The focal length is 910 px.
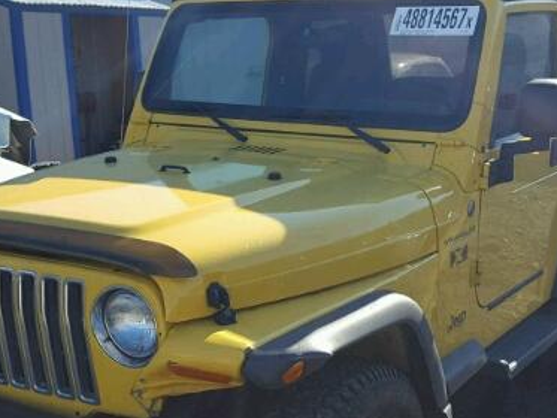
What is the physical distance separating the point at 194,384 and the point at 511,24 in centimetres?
223

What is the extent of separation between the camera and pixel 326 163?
3603 mm

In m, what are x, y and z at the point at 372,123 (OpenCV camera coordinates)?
(0.38, -0.34, 3.70)

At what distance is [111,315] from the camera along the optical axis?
2531 mm

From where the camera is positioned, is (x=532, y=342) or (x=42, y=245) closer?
(x=42, y=245)

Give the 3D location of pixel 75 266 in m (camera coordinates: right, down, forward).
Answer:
(-0.58, 0.16, 2.57)

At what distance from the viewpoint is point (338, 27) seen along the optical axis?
389 cm

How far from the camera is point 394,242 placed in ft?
10.2

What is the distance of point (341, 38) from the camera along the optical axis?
3865 mm

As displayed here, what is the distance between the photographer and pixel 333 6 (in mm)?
3931

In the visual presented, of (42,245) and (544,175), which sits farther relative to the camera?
(544,175)

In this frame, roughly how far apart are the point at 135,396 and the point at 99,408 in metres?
0.15

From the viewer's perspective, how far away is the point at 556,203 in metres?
4.36

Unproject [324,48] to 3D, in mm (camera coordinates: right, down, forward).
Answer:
(195, -676, 3900)

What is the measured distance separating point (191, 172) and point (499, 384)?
1.76 m

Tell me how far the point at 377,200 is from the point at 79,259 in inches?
44.1

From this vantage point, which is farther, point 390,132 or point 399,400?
point 390,132

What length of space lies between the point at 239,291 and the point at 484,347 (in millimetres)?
1642

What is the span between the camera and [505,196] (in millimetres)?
3821

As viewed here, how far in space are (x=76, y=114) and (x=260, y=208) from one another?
9094 mm

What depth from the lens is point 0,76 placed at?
10627mm
